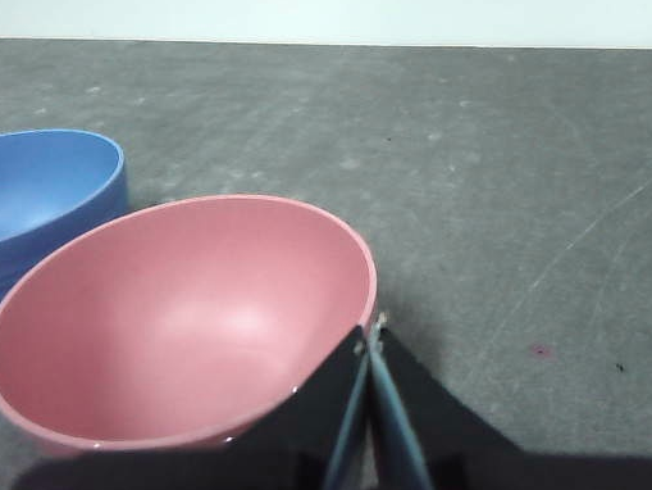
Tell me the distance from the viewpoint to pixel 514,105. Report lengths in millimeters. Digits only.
558
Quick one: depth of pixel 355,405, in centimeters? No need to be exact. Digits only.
10
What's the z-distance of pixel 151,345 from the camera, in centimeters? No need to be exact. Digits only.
29
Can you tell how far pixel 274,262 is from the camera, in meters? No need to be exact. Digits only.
0.29
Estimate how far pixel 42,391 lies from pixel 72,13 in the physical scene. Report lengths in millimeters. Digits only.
822
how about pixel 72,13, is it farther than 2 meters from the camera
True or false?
false
